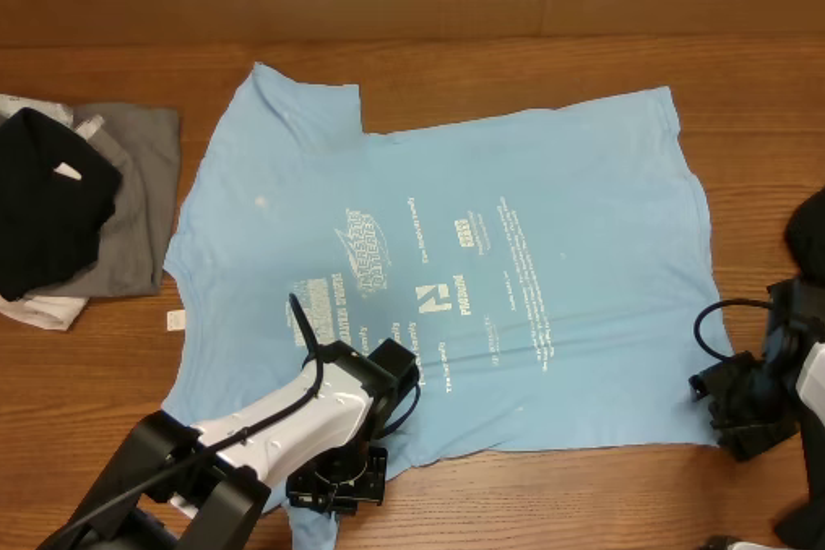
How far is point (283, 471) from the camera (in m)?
0.528
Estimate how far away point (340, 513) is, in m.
0.780
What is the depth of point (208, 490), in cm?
47.2
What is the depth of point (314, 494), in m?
0.759
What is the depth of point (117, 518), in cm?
44.2
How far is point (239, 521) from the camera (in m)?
0.433
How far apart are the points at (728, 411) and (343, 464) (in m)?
0.412
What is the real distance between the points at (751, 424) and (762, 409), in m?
0.042
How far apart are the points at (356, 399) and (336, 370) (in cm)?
3.5
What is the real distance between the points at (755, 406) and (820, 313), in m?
0.113
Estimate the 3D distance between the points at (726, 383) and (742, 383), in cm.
4.3
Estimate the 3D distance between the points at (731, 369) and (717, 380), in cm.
2.3
